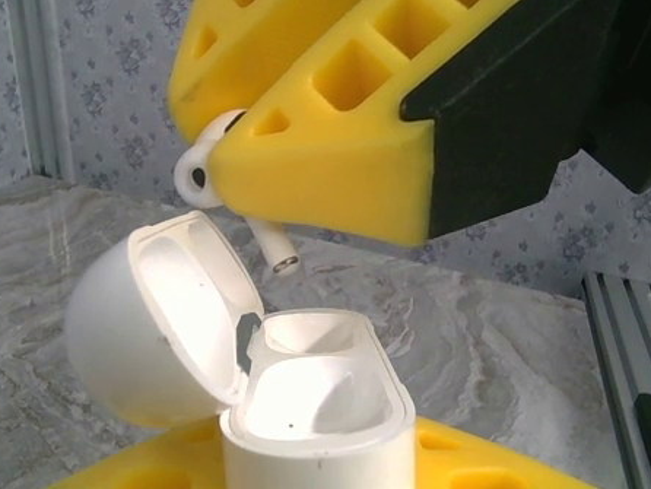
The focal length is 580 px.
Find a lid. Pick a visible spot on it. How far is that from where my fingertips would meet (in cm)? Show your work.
Where the fingertips would meet: pixel (320, 448), depth ~ 9.3 cm
Lid: pixel (124, 316), depth ~ 5.6 cm
Ahead = object depth - fingertip depth = 5.6 - 9.3 = -3.7 cm
Right of the fingertips ~ -2.0 cm
Down from the fingertips ~ -2.7 cm
Total distance = sqrt(ahead**2 + right**2 + down**2) = sqrt((-3.7)**2 + (-2.0)**2 + (-2.7)**2) = 5.0 cm
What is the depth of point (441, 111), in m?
0.079
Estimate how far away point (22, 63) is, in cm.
73.6
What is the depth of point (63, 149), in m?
0.810
